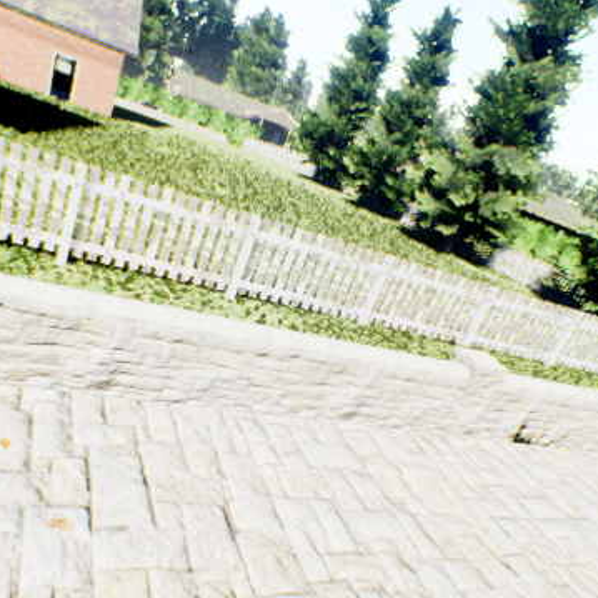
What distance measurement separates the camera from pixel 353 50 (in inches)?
1416

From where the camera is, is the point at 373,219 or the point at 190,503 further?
the point at 373,219

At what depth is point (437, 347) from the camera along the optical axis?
32.4 ft

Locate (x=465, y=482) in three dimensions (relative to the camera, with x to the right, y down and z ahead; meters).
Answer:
(1.66, 1.86, 5.29)

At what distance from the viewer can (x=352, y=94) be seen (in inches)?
1417

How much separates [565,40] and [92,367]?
23581 millimetres

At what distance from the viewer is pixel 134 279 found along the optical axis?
746cm

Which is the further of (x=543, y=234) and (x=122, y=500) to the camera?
(x=543, y=234)

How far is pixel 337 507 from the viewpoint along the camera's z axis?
4.13m

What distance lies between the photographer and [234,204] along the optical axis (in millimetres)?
16510

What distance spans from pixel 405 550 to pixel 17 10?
3043 centimetres

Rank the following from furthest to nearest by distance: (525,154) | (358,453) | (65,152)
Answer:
(525,154) → (65,152) → (358,453)

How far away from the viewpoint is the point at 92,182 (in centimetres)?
692

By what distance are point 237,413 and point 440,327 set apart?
6.13 metres

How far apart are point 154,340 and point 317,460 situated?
178 cm

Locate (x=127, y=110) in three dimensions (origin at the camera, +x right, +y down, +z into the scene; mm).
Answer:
(-12521, -13410, 39336)

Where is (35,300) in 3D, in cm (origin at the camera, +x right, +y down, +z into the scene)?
(-195, 2, 387)

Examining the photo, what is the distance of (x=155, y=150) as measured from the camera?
2183 centimetres

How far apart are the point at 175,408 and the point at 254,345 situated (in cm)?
89

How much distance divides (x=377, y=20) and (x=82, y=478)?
3732cm

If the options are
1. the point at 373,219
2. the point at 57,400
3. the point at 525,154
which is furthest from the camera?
the point at 373,219

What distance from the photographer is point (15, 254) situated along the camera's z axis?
22.5 feet

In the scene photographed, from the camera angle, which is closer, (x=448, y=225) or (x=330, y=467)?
(x=330, y=467)
